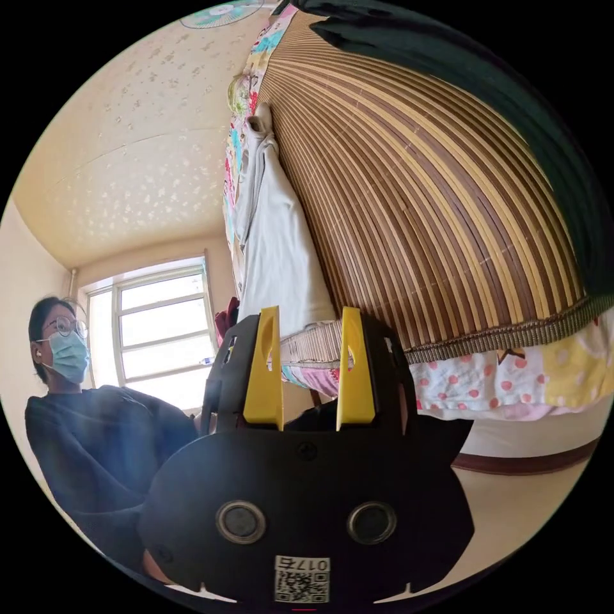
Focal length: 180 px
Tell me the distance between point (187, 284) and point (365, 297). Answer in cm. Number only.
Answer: 254.5
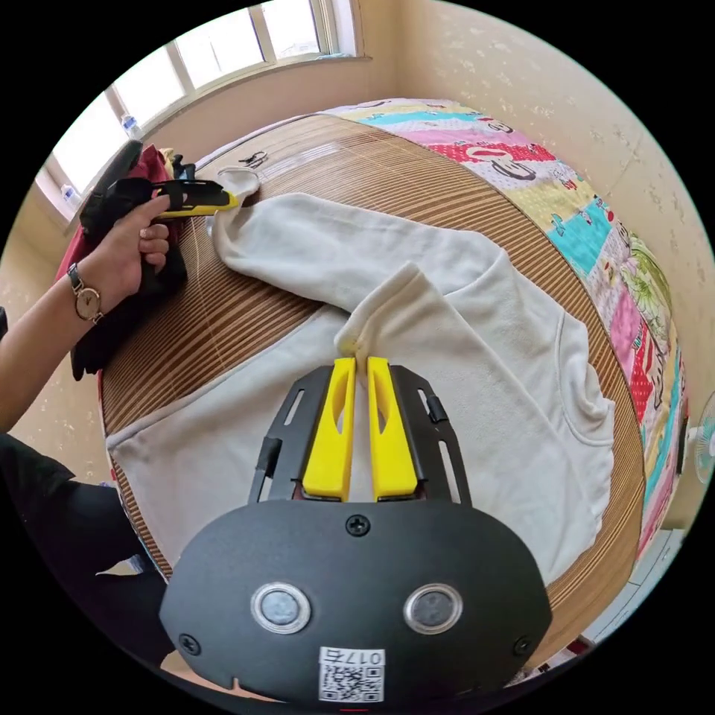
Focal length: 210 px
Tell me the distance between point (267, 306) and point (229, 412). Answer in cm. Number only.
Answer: 11.8
